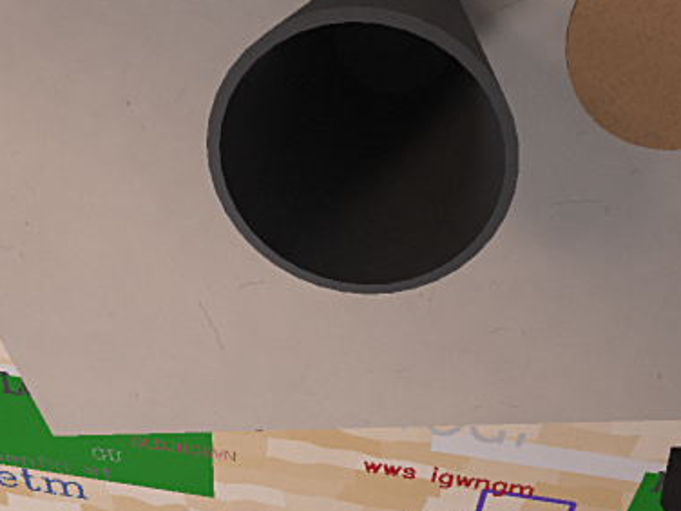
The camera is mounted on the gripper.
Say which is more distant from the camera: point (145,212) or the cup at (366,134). Point (145,212), by depth.
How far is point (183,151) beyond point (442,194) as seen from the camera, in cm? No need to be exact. Estimated 10 cm.
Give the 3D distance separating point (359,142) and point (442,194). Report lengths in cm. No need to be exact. approx 5 cm
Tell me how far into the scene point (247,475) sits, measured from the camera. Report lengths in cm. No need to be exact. About 41 cm from the camera.
